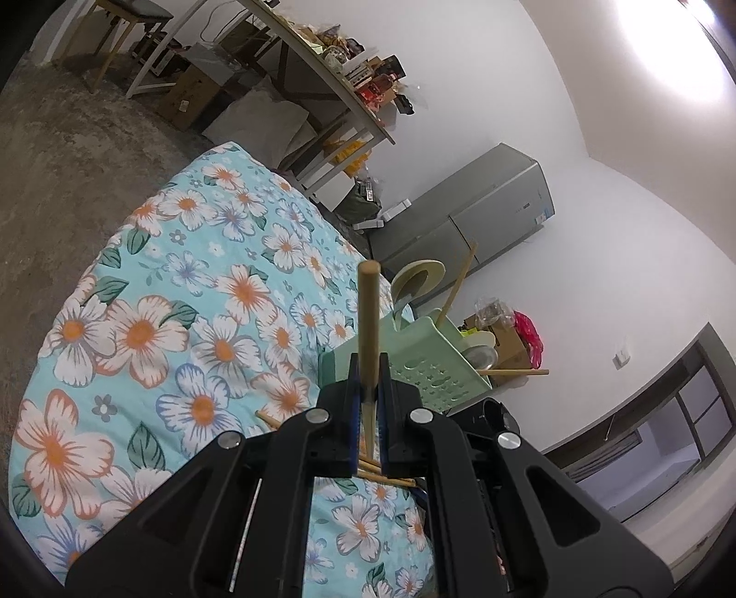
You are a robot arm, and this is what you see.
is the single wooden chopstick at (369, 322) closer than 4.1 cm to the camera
No
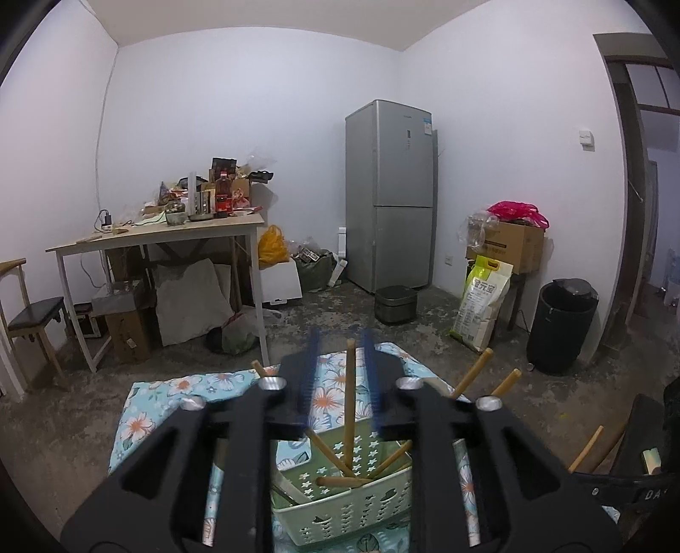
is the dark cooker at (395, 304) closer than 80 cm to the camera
No
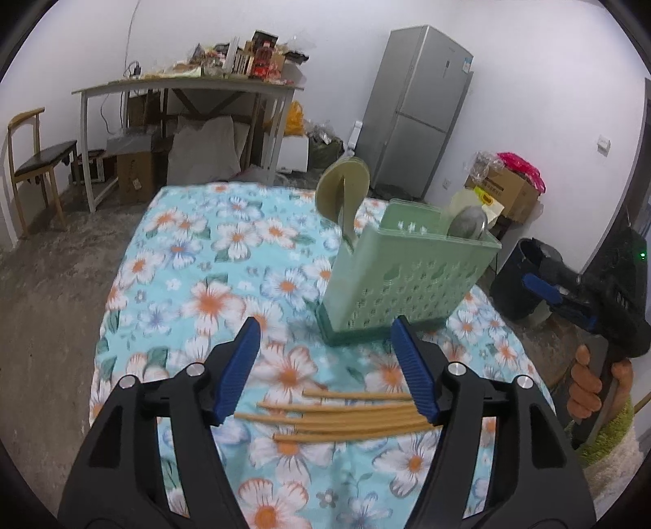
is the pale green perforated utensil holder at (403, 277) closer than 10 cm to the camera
No
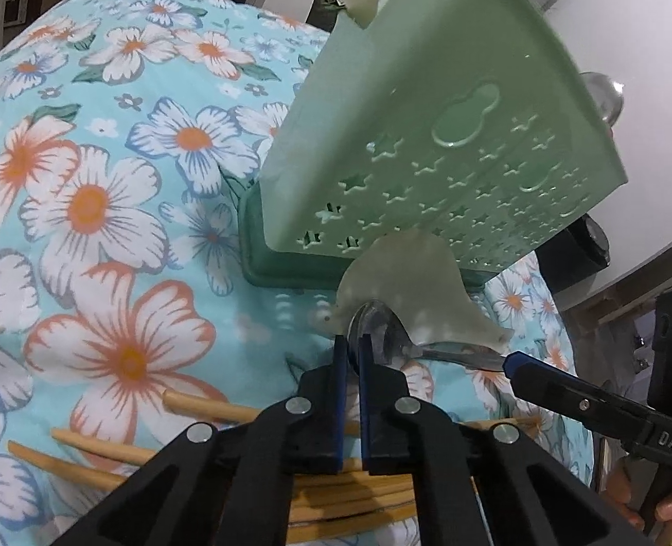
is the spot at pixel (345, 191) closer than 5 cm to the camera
No
